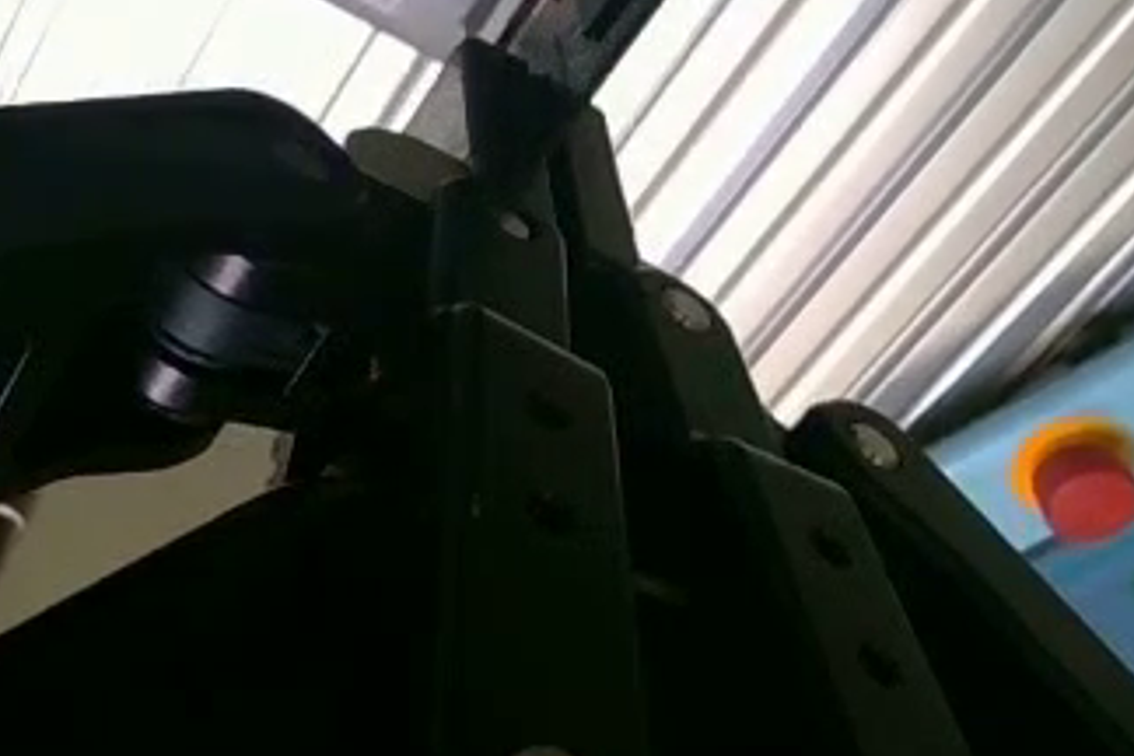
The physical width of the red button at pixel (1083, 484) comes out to 3 centimetres.
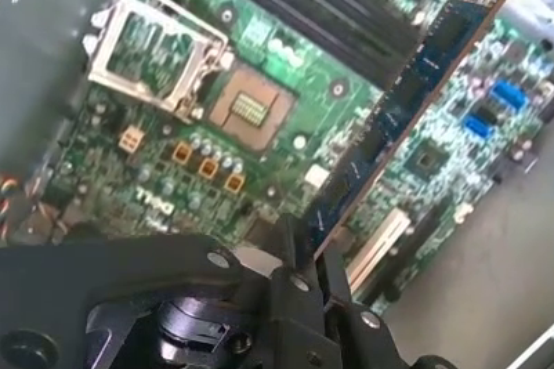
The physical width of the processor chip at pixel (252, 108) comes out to 4 centimetres.
